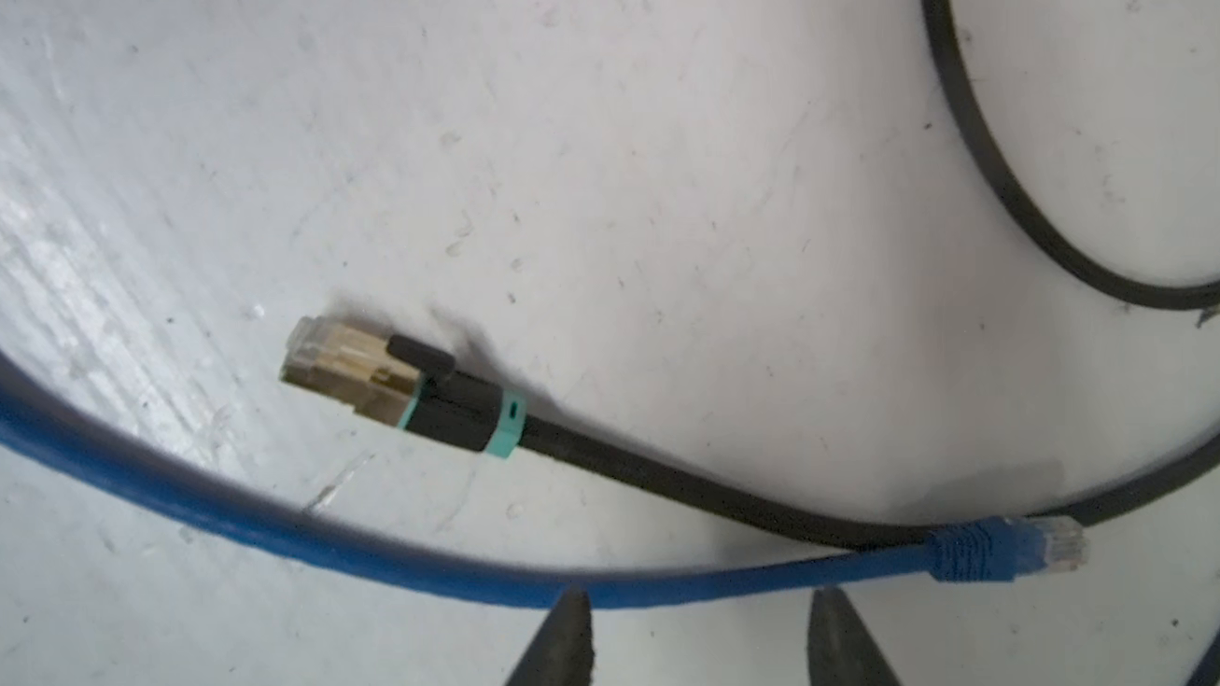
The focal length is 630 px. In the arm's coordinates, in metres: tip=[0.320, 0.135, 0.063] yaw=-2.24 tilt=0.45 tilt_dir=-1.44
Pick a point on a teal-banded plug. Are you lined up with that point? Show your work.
Teal-banded plug: at (392, 377)
Where the gripper would land: (624, 465)
Error right in the picture ≈ -0.045 m
Error up in the picture ≈ 0.027 m
Picture right, in the arm's axes = (cos(yaw), sin(yaw)) = (cos(-2.24), sin(-2.24)) = (-0.620, -0.784)
Picture up, in the arm's axes = (-sin(yaw), cos(yaw)) = (0.784, -0.620)
Move = error right · picture right + error up · picture up = -0.045 · (-0.620, -0.784) + 0.027 · (0.784, -0.620) = (0.049, 0.019) m
Goal = tip + move = (0.320, 0.135) + (0.049, 0.019) = (0.369, 0.154) m
Length of the move = √(0.049² + 0.019²) = 0.053 m
Lined up (within 0.02 m)? 0.053 ≥ 0.02, so no
